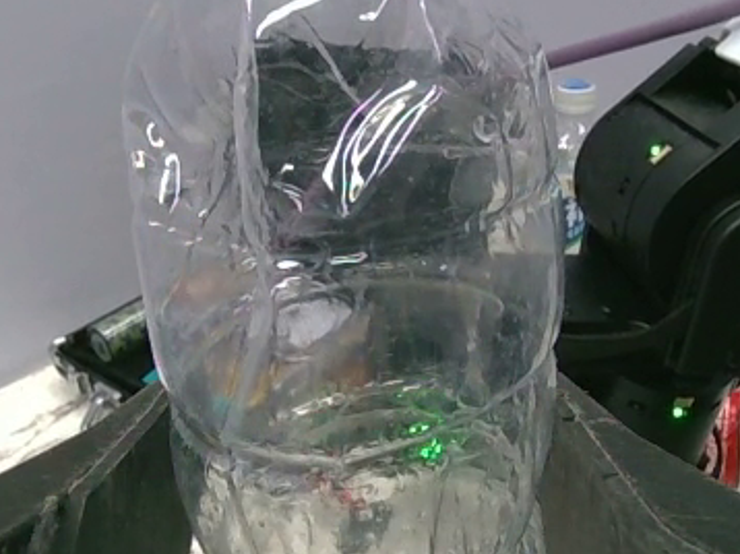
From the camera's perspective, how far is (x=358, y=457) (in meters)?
0.093

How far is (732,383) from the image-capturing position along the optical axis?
26.0 cm

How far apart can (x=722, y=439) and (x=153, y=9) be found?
585 millimetres

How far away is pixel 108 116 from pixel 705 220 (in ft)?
2.011

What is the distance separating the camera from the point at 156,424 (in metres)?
0.118

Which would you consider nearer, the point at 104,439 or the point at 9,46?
the point at 104,439

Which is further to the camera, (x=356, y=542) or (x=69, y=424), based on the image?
(x=69, y=424)

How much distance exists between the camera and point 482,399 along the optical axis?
0.098m

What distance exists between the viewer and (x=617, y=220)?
25.7cm

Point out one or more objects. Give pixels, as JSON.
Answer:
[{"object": "clear bottle", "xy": [340, 197]}]

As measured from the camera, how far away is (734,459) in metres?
0.474

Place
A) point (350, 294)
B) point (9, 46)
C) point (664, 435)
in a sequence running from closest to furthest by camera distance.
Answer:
1. point (350, 294)
2. point (664, 435)
3. point (9, 46)

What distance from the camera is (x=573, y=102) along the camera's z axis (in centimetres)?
63.0

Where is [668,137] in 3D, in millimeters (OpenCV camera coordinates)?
(93, -43, 247)

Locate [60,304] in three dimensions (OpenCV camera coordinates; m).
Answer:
(-0.281, 0.026, 0.748)

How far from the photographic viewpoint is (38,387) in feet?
2.337

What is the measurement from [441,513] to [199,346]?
0.036m
